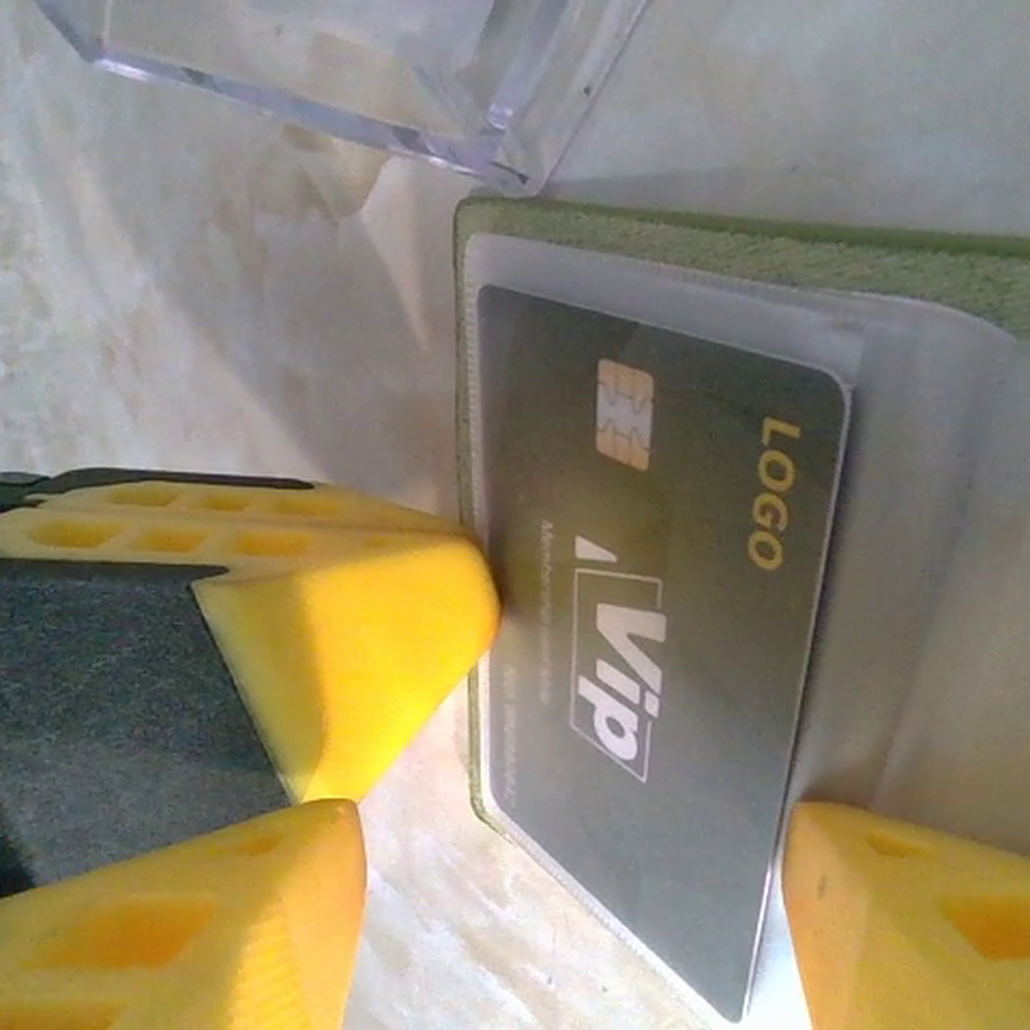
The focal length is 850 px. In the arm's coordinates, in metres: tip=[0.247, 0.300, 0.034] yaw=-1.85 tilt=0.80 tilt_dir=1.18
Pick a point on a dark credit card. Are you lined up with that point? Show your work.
Dark credit card: at (661, 646)
Spot straight below the gripper: (669, 782)
Offset right in the picture ≈ -0.002 m
Offset up in the picture ≈ 0.018 m
Picture right, in the arm's axes = (cos(yaw), sin(yaw)) = (cos(-1.85), sin(-1.85)) = (-0.276, -0.961)
Picture up, in the arm's axes = (-sin(yaw), cos(yaw)) = (0.961, -0.276)
Move = offset right · picture right + offset up · picture up = -0.002 · (-0.276, -0.961) + 0.018 · (0.961, -0.276) = (0.018, -0.003) m
Target = tip + move = (0.247, 0.300) + (0.018, -0.003) = (0.265, 0.297) m
Length of the move = √(0.018² + (-0.003)²) = 0.018 m
Lined up (within 0.02 m)? 0.018 < 0.02, so yes
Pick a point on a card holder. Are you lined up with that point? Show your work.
Card holder: at (857, 254)
Spot straight below the gripper: (669, 782)
Offset right in the picture ≈ 0.014 m
Offset up in the picture ≈ 0.061 m
Picture right, in the arm's axes = (cos(yaw), sin(yaw)) = (cos(-1.85), sin(-1.85)) = (-0.276, -0.961)
Picture up, in the arm's axes = (-sin(yaw), cos(yaw)) = (0.961, -0.276)
Move = offset right · picture right + offset up · picture up = 0.014 · (-0.276, -0.961) + 0.061 · (0.961, -0.276) = (0.055, -0.030) m
Target = tip + move = (0.247, 0.300) + (0.055, -0.030) = (0.302, 0.270) m
Length of the move = √(0.055² + (-0.030)²) = 0.063 m
Lined up (within 0.02 m)? 0.063 ≥ 0.02, so no
